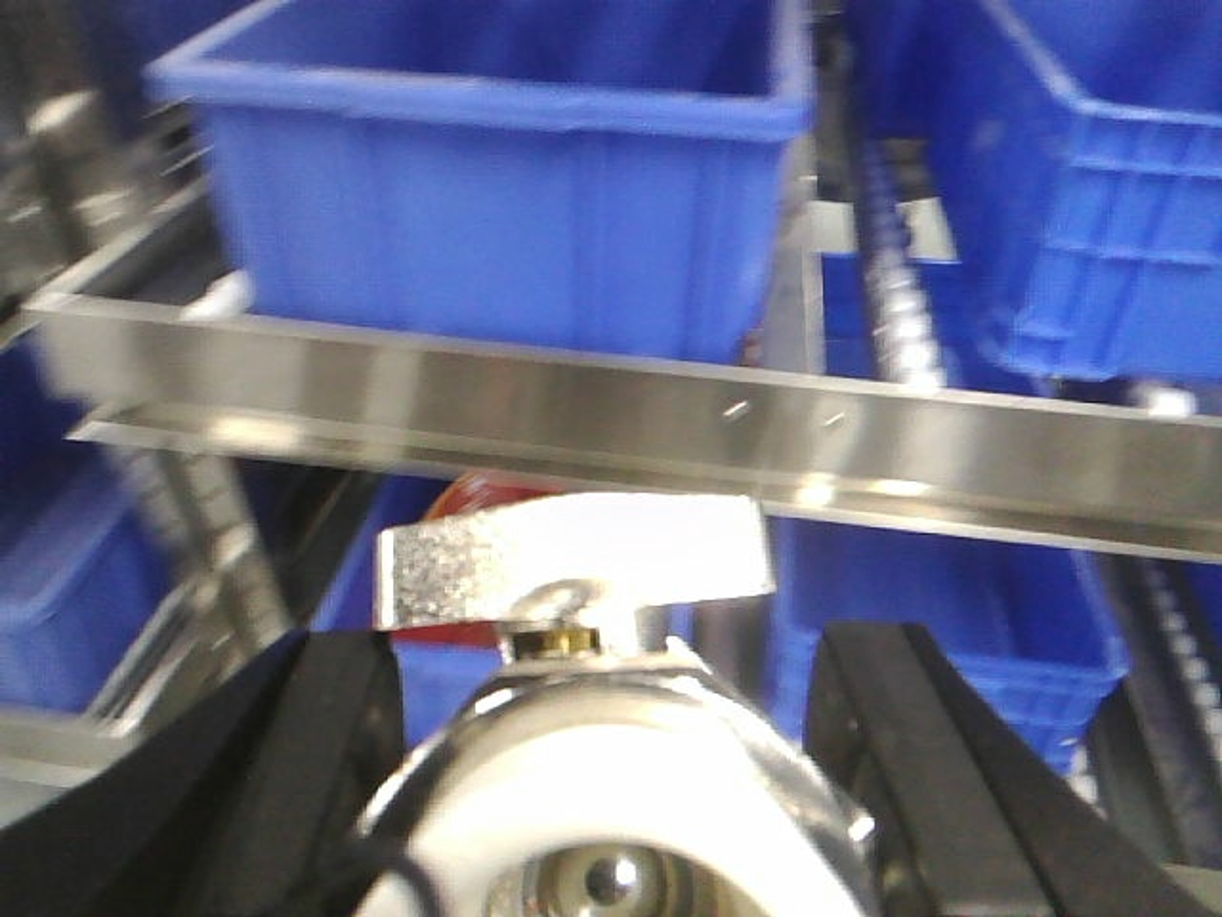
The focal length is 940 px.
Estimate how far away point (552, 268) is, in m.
0.54
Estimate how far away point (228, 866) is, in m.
0.08
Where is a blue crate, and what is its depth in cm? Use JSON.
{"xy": [548, 172], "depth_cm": 51.0}
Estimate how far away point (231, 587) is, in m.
0.84
